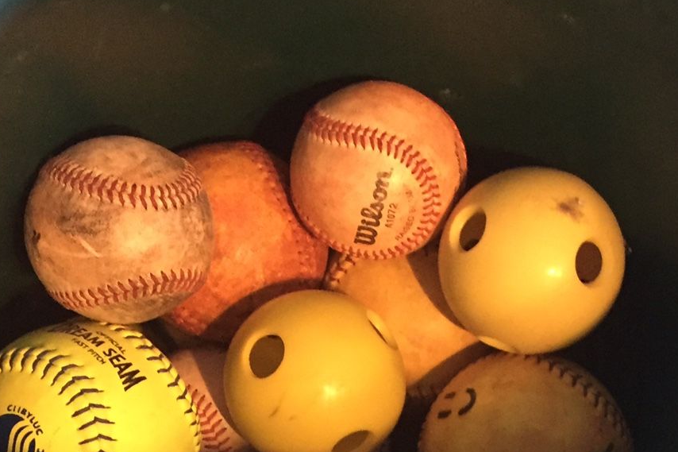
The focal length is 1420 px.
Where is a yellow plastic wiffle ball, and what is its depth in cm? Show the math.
Position in the image: (532, 260)
Opposite edges: (465, 328), (598, 192)
Span in the image = √((598 − 465)² + (328 − 192)²) = 190 px
Physical span ≈ 7.6 cm
Depth = focal length × physical span / span in the image = 1420 × 7.6 / 190 = 56.8 cm
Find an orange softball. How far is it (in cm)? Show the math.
Position in the image: (247, 241)
Opposite edges: (227, 343), (256, 143)
Span in the image = √((256 − 227)² + (343 − 143)²) = 202 px
Physical span ≈ 8.6 cm
Depth = focal length × physical span / span in the image = 1420 × 8.6 / 202 = 60.5 cm
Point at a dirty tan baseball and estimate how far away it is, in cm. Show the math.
Position in the image: (119, 229)
Opposite edges: (43, 166), (194, 291)
Span in the image = √((194 − 43)² + (291 − 166)²) = 196 px
Physical span ≈ 7.4 cm
Depth = focal length × physical span / span in the image = 1420 × 7.4 / 196 = 53.6 cm
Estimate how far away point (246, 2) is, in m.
0.574
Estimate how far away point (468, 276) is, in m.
0.570
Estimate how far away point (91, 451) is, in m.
0.508
